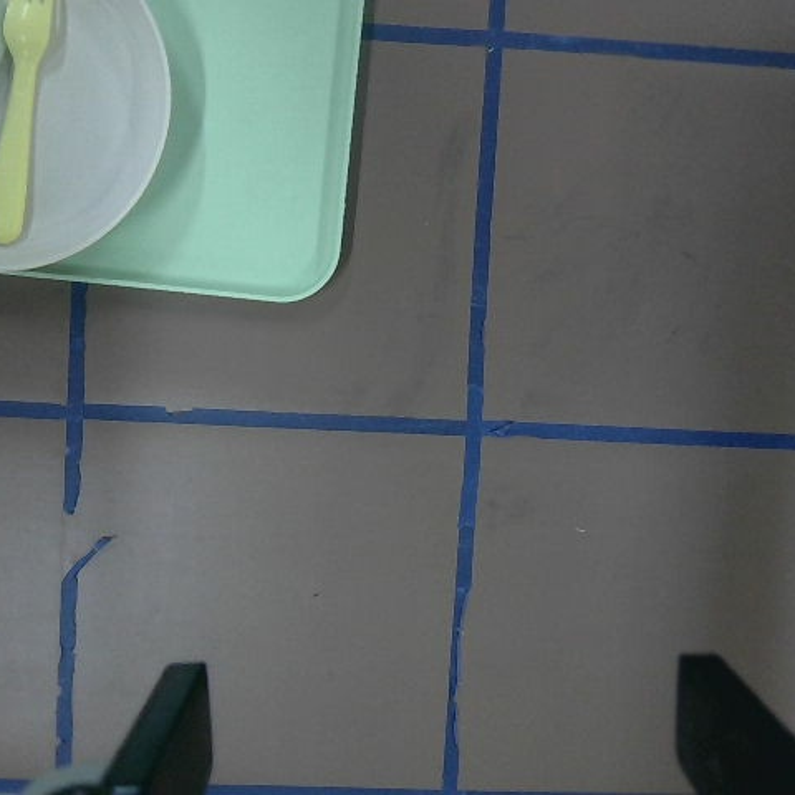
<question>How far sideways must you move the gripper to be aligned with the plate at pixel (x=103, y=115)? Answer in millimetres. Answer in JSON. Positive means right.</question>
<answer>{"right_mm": -180}</answer>
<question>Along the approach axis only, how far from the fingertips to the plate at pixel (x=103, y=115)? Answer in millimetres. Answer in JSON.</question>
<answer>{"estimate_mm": 317}</answer>
